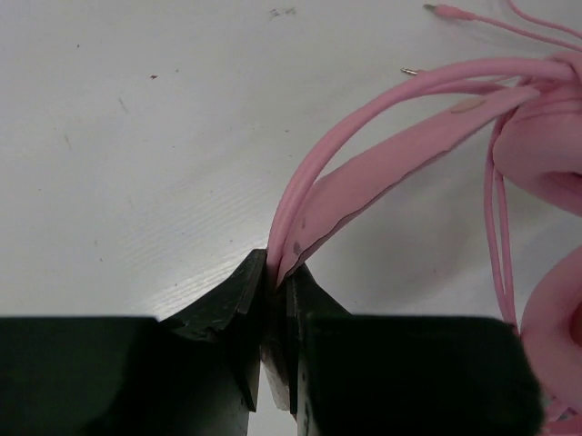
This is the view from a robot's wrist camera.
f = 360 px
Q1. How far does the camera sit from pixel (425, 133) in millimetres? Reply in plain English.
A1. The distance from the camera to pixel (425, 133) is 128 millimeters.

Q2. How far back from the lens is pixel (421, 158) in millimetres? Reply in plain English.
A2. Looking through the camera, pixel (421, 158) is about 127 millimeters away.

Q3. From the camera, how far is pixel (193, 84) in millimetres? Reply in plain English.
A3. The distance between the lens and pixel (193, 84) is 335 millimeters.

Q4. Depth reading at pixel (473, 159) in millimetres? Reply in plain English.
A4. The range from the camera to pixel (473, 159) is 310 millimeters.

